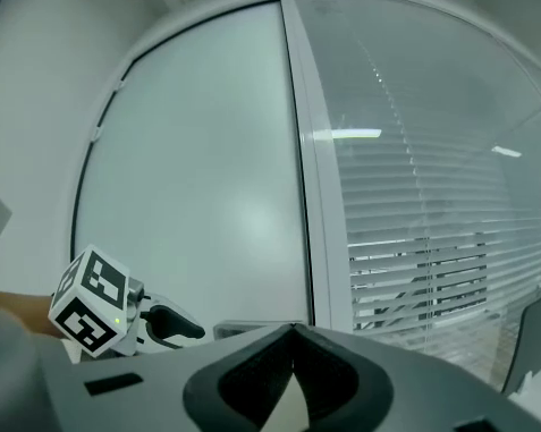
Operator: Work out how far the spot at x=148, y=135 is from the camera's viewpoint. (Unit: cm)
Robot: 44.7 cm
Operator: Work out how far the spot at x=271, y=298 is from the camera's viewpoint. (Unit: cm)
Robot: 26.1 cm
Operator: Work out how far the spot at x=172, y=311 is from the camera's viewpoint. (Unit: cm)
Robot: 20.7 cm
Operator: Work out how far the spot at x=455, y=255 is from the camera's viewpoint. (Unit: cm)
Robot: 18.4 cm
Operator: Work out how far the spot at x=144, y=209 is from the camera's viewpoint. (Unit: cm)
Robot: 38.1 cm
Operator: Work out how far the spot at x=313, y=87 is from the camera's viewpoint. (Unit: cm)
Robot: 30.6 cm
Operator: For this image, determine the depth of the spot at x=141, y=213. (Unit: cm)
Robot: 38.2 cm
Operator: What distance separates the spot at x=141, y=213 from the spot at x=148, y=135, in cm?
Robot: 24.3 cm
